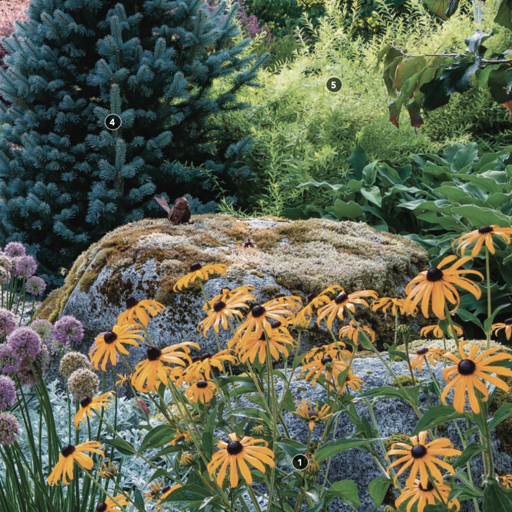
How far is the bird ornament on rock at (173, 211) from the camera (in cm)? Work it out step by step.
Opposite edges: (155, 201), (187, 201)
Real size ≈ 15.5 cm
Apparent size = 187 - 155 = 32 px
Focal length ≈ 680 px
Distance from the camera = focal length × real size / apparent size = 680 × 15.5 / 32 = 329.4 cm
